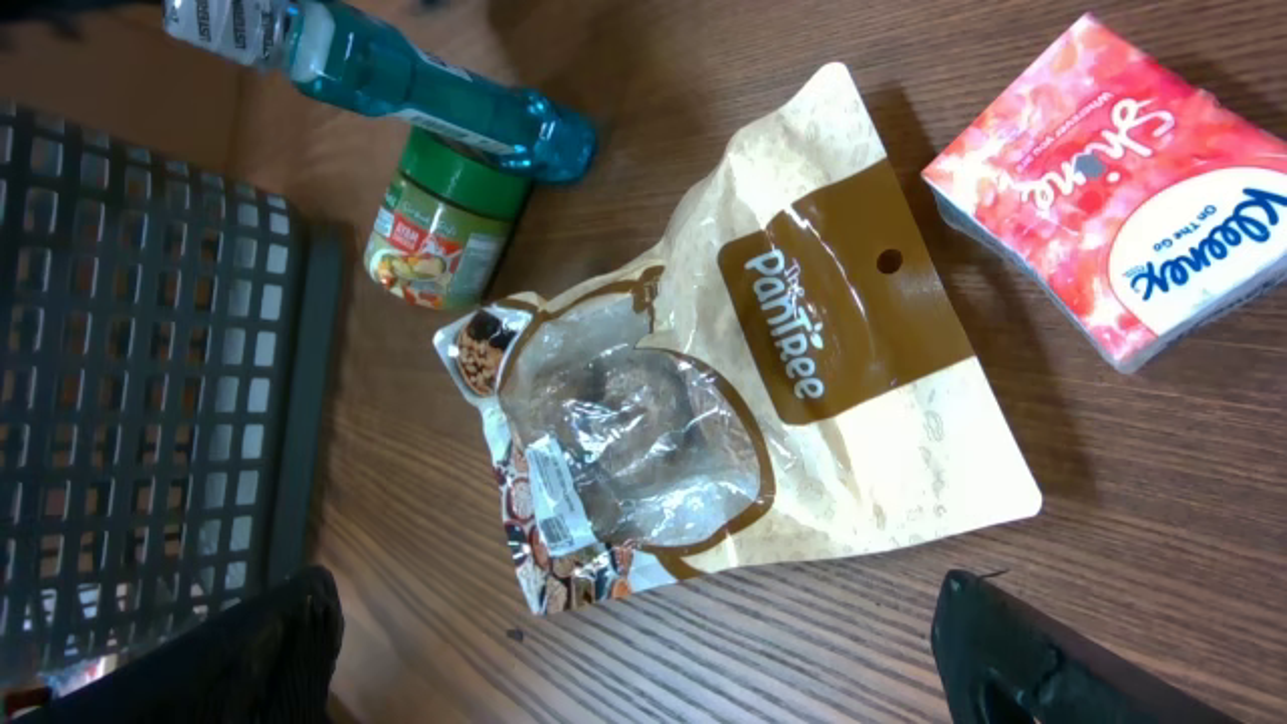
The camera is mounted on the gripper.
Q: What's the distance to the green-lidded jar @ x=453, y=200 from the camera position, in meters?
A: 0.320 m
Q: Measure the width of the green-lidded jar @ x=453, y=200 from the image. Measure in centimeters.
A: 6.4 cm
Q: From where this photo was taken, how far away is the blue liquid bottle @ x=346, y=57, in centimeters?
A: 23.9 cm
